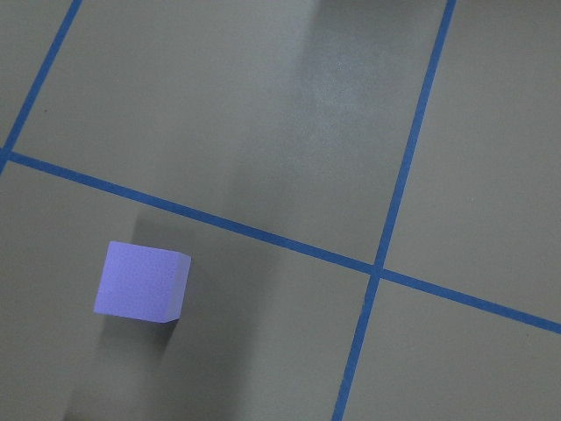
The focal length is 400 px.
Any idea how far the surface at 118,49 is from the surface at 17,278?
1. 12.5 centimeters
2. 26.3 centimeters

2

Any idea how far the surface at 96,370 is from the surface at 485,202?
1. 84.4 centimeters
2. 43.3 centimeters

2

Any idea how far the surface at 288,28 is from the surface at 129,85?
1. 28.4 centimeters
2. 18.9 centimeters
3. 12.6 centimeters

2

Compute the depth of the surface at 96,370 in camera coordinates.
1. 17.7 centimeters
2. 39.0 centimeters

2

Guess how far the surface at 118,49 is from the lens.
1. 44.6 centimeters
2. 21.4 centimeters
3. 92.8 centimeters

1

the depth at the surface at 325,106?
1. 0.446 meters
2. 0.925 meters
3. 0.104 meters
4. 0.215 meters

1

